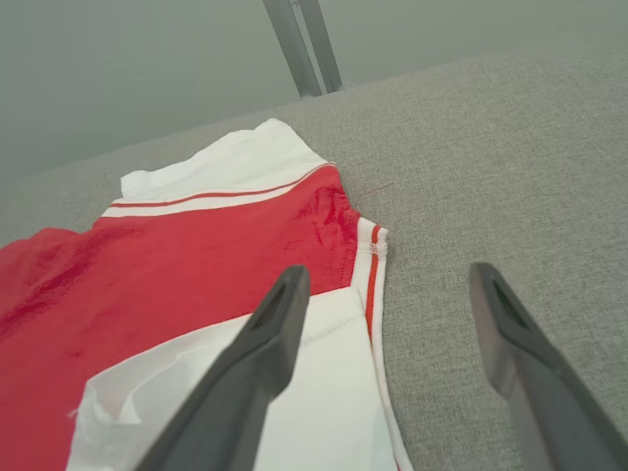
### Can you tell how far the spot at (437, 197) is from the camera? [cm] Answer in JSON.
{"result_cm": 22.7}

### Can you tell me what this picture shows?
Two dark, blurry gripper fingers reach in over a crumpled red and white piece of fabric lying on a grey surface, with part of a metal post behind it.

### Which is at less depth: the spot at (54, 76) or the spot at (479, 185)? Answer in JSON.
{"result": "spot at (479, 185)"}

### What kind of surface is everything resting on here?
Everything is resting on a flat, grey surface with a speckled texture.

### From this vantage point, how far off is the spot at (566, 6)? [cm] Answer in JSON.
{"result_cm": 55.1}

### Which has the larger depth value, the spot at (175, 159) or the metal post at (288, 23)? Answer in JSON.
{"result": "metal post at (288, 23)"}

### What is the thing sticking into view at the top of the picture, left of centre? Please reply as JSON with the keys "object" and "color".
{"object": "metal post", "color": "grey"}

